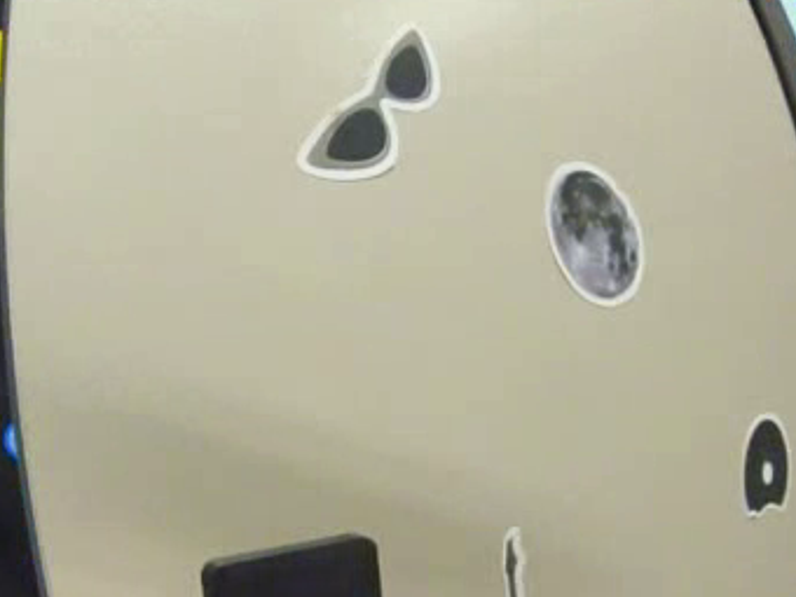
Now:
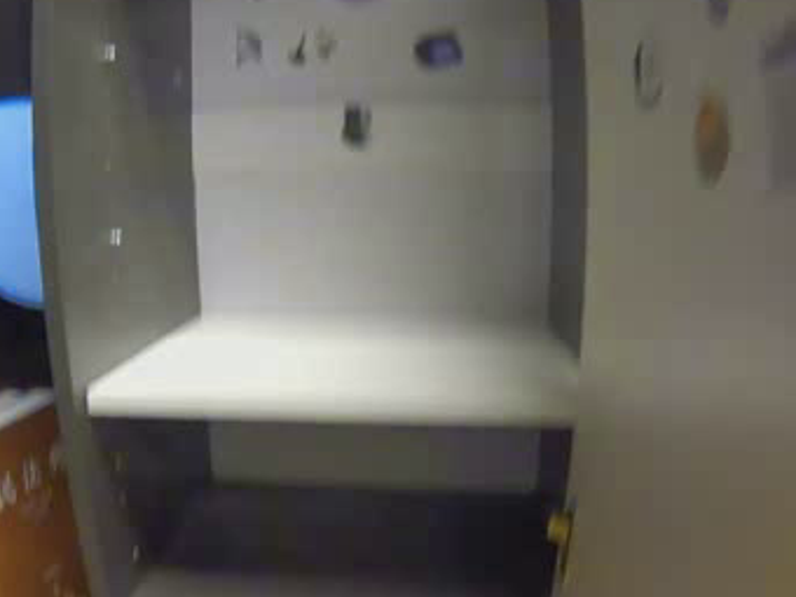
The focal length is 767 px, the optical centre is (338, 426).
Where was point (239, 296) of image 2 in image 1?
out of view
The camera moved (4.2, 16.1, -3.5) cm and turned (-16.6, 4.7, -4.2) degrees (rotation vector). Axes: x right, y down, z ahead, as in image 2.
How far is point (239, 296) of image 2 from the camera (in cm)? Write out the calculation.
Match in image 1: out of view, so can't triangulate
Depth by eye ~ 77.4 cm
